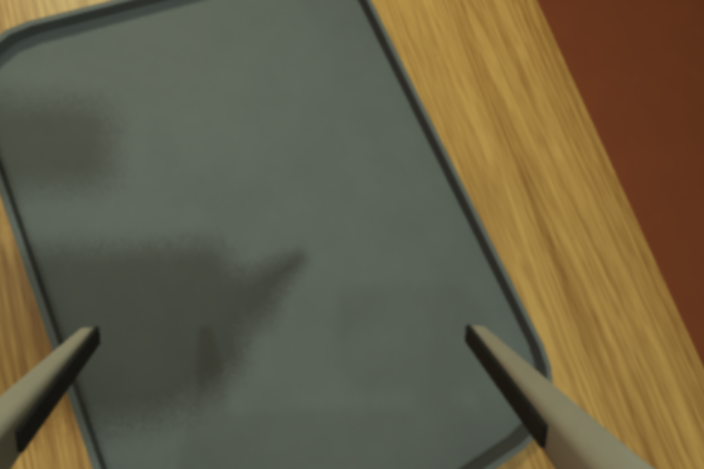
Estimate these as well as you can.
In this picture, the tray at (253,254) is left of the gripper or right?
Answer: left
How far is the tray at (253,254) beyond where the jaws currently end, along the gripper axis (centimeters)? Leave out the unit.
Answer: 9.8
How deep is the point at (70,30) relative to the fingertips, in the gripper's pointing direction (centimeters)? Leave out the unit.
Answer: 12.9
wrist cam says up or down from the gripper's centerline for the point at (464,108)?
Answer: up
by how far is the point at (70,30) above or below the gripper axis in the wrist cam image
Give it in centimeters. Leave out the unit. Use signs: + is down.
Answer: -9.1
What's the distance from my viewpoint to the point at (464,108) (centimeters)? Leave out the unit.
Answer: 26.4
